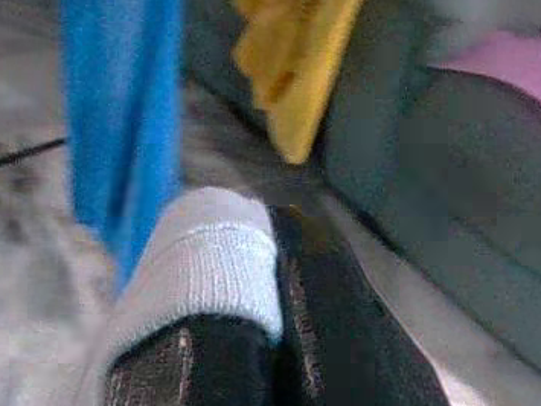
1. Depth estimate for the point at (28, 325), please. Give it in inches. Round it. Answer in a sentence.
It's 37 inches away.
2. The point at (250, 8) or the point at (177, 293), which one's closer? Tell me briefly.
Looks like the point at (177, 293).
3. At what distance from the camera does the point at (294, 54) appear? Give it in inches. Round it. Answer in a sentence.
That's 37 inches.
4. From where this photo was taken, how far away is the point at (506, 373)? Give it in inches. Round it. Tell me briefly.
42 inches, roughly.
5. From this vantage point, how far off is the point at (14, 324)? Give it in inches. Round it. Tell me briefly.
Somewhere near 36 inches.
6. For this image, determine the depth of the point at (497, 177). Give it in inches. Round it. Answer in a sentence.
I'd say 37 inches.
7. Give an estimate of the distance between the point at (28, 325) and the point at (294, 54). Give it in inches. Round it. Answer in a sentence.
That's roughly 23 inches.
